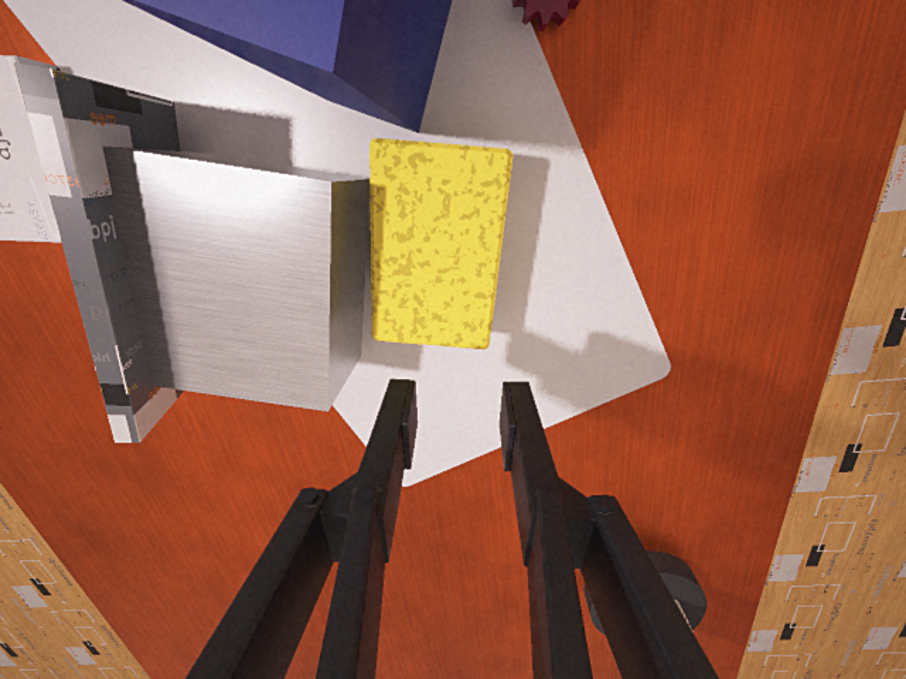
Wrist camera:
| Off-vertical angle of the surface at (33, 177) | 90° |
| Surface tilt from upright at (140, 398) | 12° |
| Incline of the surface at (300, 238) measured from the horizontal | 0° |
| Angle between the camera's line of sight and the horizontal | 66° |
